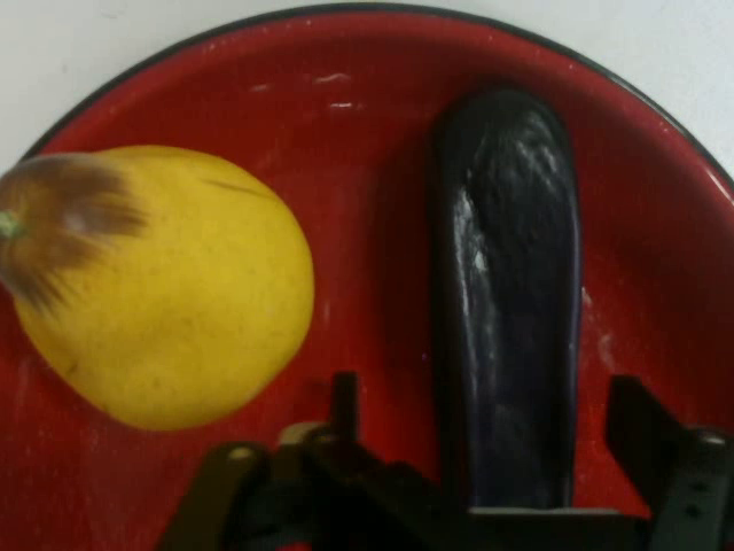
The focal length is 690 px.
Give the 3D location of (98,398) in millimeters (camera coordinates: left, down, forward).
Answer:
(65, 30, 169)

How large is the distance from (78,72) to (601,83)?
0.527ft

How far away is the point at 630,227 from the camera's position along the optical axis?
207mm

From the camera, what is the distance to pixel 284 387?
0.715 feet

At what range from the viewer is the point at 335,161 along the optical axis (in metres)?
0.217

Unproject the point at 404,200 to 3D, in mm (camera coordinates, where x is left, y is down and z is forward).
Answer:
(-12, -24, 220)

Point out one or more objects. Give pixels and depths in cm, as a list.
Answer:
- yellow pear-shaped fruit (162, 288): 15.3 cm

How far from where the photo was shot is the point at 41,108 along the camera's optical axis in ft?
0.735

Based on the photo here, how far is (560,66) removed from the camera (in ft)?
0.622

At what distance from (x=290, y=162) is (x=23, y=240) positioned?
9.1 centimetres

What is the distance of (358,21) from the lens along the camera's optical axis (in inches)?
7.49

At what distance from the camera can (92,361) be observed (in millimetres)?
156

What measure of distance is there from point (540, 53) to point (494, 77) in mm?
14

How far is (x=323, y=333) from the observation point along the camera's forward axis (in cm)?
21.9

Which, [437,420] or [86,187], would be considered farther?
[437,420]

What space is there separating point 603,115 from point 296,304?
9.9cm

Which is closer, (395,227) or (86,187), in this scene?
(86,187)
